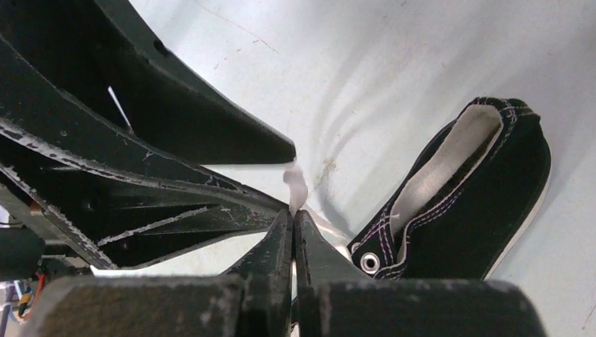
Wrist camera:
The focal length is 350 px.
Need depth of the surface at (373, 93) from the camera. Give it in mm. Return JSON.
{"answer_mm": 244}
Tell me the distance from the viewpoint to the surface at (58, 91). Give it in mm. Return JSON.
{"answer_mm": 99}
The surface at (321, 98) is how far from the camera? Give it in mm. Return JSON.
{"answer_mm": 264}
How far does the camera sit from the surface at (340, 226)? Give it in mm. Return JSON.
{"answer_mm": 240}
